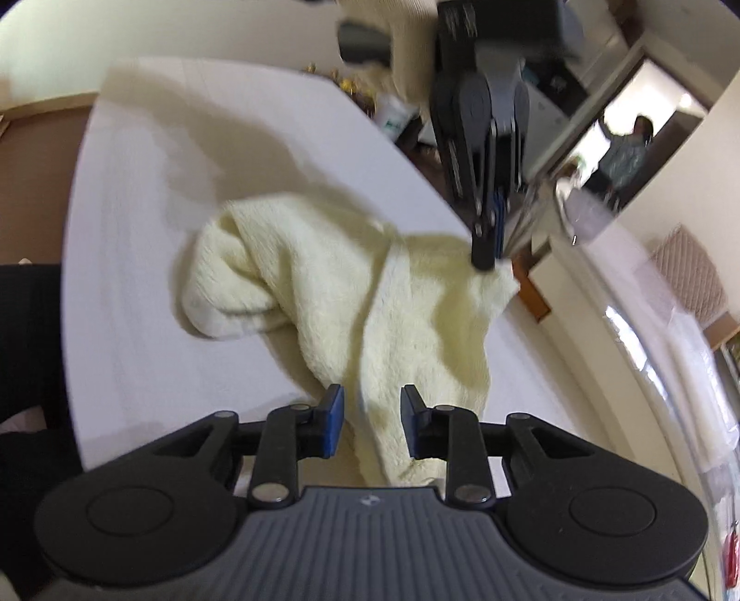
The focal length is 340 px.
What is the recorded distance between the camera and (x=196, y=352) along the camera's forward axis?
0.15 m

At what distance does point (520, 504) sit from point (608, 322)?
270mm

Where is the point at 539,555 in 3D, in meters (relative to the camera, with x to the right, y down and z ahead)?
(0.025, 0.036, 0.038)

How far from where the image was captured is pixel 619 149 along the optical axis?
2.08 m

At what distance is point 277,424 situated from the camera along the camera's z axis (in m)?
0.09

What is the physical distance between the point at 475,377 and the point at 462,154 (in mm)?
121

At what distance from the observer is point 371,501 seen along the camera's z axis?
55 mm

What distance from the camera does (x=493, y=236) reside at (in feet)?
0.63

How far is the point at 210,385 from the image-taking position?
14.6cm

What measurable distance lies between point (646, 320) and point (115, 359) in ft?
1.33

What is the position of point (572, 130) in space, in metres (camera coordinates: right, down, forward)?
(1.729, -1.591, 2.322)

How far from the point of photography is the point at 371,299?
0.603 ft

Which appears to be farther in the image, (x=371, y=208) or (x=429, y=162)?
(x=429, y=162)

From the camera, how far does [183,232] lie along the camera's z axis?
0.19m

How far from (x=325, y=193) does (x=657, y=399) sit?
1.120 ft

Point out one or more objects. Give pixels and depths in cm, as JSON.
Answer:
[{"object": "towel", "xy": [324, 286], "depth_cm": 17.1}]

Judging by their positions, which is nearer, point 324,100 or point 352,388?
point 352,388

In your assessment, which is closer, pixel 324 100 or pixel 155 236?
pixel 155 236
